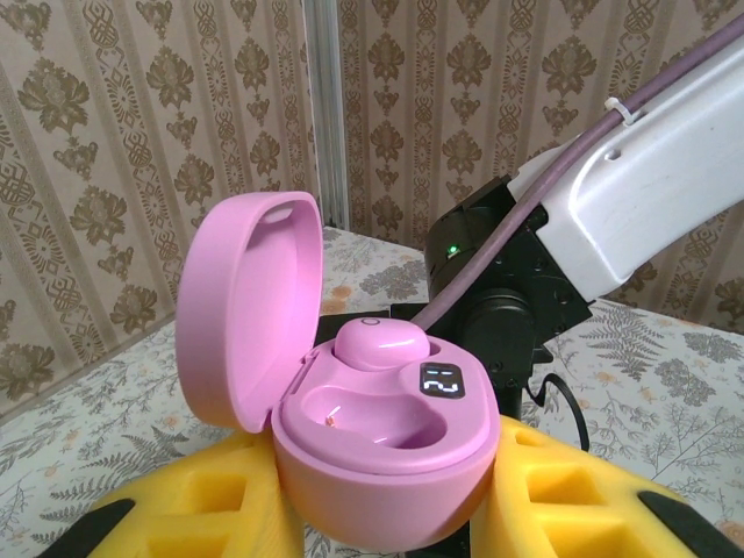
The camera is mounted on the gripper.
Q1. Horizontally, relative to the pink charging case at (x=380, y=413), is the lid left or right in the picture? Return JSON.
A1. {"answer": "left"}

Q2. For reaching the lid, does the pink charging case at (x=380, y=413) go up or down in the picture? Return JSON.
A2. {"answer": "up"}

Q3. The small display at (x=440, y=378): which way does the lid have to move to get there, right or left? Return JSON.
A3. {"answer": "right"}

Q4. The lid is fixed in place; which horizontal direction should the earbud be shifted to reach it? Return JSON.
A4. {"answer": "left"}

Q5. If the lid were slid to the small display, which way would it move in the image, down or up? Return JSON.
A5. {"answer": "down"}

